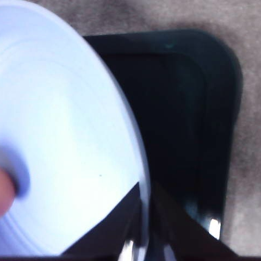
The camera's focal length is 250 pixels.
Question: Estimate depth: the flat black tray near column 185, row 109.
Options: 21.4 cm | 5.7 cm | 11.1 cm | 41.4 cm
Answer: 11.1 cm

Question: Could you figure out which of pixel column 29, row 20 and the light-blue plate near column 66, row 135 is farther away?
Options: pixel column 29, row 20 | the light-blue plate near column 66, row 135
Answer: the light-blue plate near column 66, row 135

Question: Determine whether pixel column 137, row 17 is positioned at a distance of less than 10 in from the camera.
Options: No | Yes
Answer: Yes

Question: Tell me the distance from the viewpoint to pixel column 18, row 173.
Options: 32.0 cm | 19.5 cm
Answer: 19.5 cm

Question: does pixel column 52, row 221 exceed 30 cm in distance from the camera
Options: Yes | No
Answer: No

